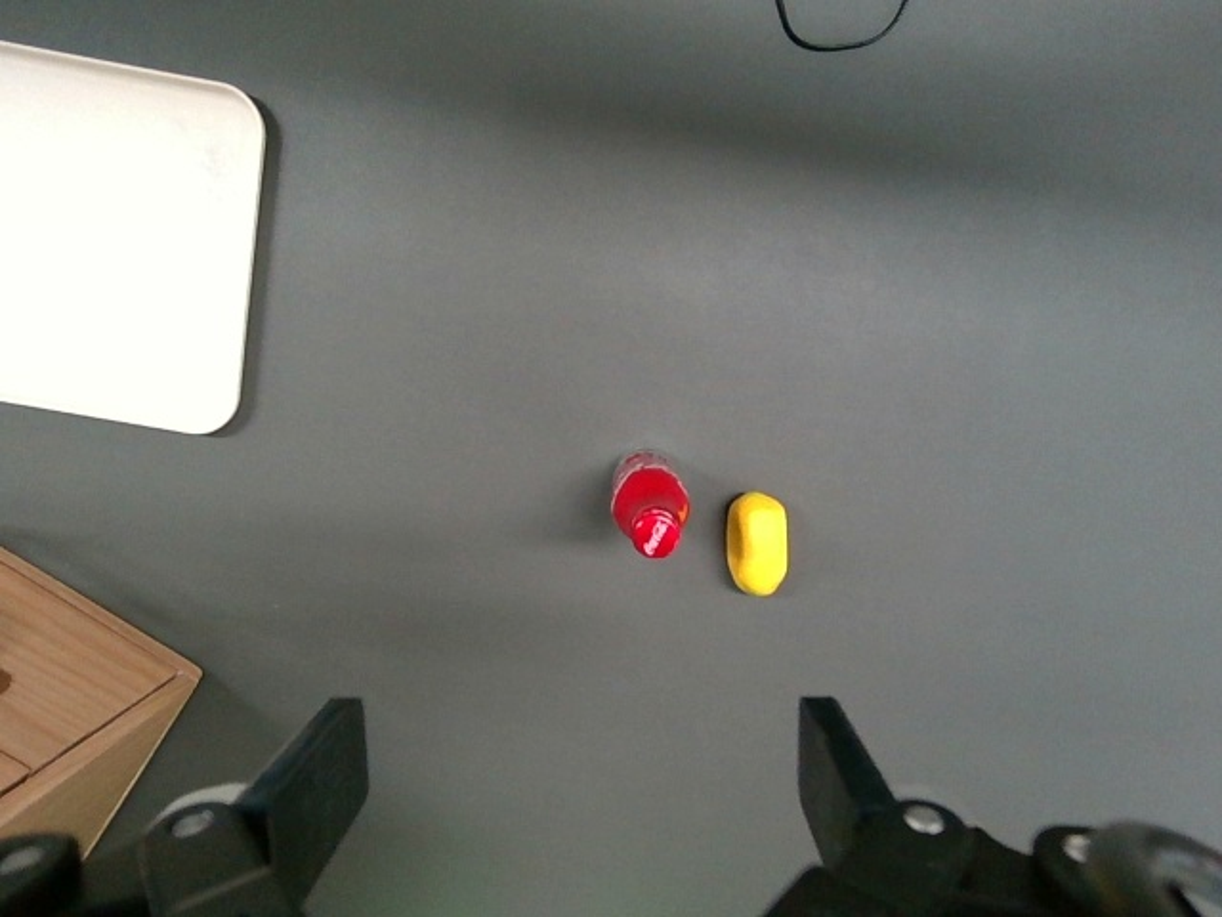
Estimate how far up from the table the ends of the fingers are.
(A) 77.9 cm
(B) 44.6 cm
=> B
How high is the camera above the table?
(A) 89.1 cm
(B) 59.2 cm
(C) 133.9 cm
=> B
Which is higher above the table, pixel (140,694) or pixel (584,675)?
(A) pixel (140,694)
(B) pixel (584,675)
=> A
